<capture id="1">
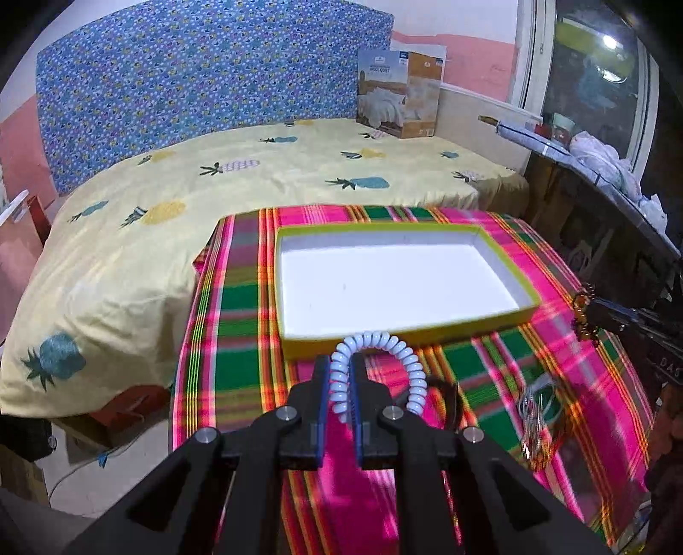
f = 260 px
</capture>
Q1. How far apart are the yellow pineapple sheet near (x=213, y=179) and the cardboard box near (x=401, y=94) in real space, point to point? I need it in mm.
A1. 1043

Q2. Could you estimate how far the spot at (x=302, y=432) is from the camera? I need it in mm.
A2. 68

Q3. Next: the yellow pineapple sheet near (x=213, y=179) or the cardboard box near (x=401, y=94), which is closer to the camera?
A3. yellow pineapple sheet

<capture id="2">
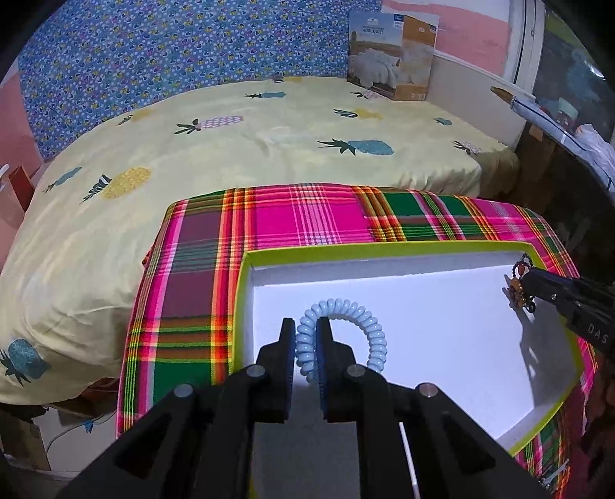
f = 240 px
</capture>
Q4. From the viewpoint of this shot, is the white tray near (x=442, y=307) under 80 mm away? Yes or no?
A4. no

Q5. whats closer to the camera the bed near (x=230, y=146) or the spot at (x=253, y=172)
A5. spot at (x=253, y=172)

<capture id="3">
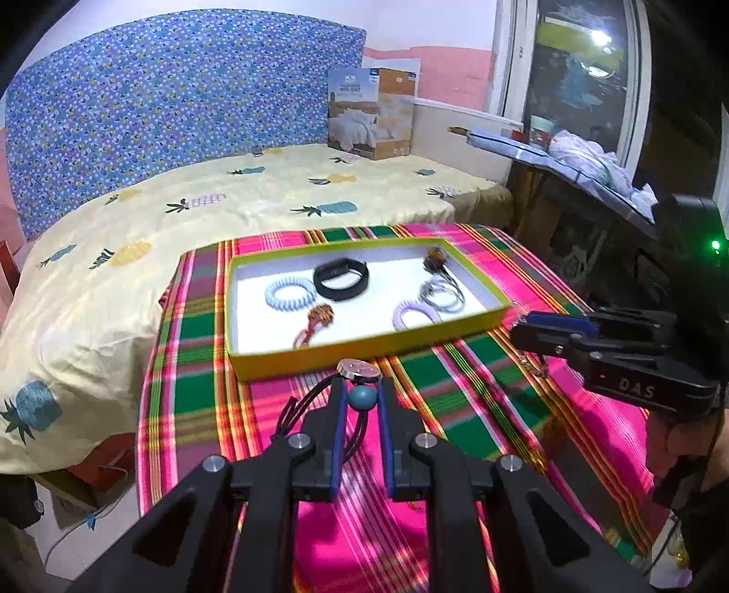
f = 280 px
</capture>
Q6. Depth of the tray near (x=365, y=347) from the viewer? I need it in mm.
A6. 226

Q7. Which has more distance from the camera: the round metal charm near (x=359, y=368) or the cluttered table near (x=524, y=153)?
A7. cluttered table

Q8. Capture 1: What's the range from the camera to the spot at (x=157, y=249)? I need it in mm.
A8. 398

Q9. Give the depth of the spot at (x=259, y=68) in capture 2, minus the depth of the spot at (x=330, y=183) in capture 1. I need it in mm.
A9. 211

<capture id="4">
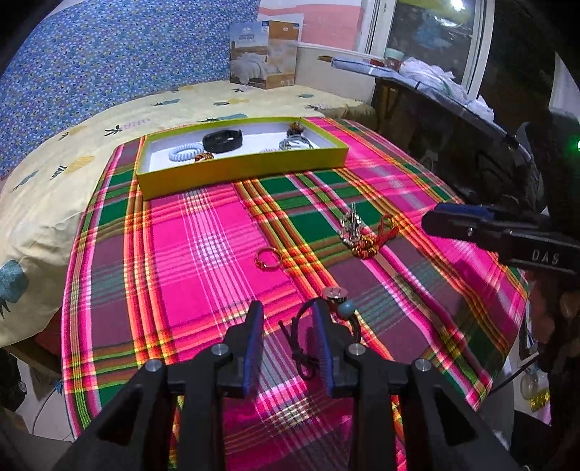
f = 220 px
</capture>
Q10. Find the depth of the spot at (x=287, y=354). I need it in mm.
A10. 130

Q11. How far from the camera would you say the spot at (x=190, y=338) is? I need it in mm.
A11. 128

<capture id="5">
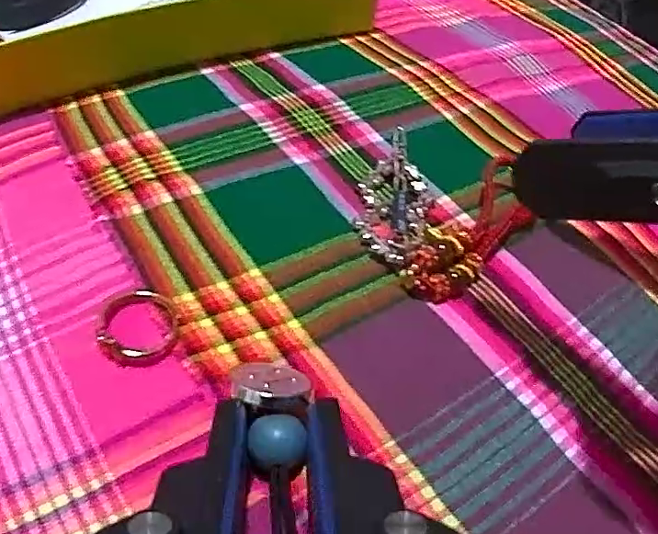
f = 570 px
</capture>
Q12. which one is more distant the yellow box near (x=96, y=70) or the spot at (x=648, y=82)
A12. spot at (x=648, y=82)

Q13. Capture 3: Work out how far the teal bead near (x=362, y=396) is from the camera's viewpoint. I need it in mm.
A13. 115

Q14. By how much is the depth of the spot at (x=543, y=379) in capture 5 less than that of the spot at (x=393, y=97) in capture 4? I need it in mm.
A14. 634

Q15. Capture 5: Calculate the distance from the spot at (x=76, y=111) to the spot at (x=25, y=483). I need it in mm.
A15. 150

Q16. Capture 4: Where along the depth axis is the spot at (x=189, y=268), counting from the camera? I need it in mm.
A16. 163

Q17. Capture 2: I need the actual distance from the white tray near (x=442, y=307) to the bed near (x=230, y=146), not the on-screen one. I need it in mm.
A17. 483

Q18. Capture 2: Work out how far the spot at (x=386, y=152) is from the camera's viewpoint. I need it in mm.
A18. 464

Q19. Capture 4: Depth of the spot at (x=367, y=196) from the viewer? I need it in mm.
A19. 265

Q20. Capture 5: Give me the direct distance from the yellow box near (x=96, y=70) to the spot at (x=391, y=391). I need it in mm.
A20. 171

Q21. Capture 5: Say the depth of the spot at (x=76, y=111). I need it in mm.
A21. 204

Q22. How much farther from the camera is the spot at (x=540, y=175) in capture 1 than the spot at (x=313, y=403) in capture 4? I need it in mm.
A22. 781

